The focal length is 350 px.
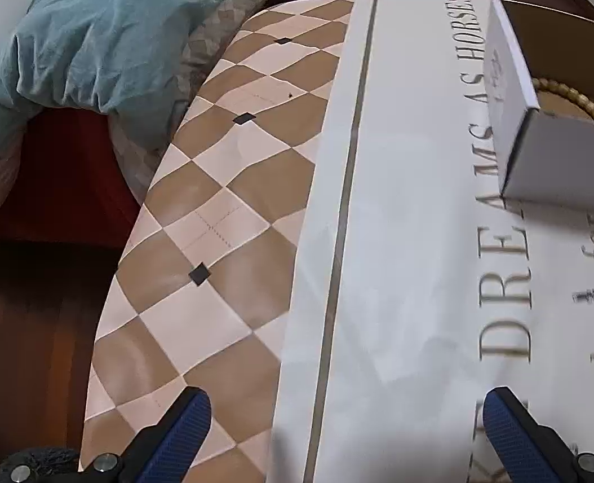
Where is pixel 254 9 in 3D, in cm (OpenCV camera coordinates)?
(-8.4, -38.7, 47.9)

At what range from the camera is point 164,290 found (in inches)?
7.97

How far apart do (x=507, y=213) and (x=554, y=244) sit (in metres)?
0.032

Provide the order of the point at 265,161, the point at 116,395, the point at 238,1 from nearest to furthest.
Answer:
the point at 116,395, the point at 265,161, the point at 238,1

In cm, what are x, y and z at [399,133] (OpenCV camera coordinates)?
(6.3, -7.0, 20.6)

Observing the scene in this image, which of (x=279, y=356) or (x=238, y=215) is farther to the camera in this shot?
(x=238, y=215)

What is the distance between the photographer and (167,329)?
0.190 m

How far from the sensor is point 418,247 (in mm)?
169

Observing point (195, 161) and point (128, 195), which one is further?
point (128, 195)

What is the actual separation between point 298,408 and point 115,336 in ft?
0.420

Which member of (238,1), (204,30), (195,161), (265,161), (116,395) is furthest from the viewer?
(238,1)

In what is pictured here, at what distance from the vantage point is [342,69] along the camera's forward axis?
0.251 m

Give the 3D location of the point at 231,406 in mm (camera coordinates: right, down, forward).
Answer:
(-35, 82, 160)

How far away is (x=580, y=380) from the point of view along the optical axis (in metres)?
0.114

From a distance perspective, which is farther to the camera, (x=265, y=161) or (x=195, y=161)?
(x=195, y=161)

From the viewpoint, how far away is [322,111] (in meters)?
0.233

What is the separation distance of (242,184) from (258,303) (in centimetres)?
8.1

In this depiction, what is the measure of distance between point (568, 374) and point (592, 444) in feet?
0.132

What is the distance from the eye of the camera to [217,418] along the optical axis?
0.521 ft

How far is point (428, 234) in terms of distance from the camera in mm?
171

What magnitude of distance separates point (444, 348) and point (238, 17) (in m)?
0.517

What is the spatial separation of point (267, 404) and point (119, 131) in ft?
1.086

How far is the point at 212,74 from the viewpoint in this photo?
0.303 meters
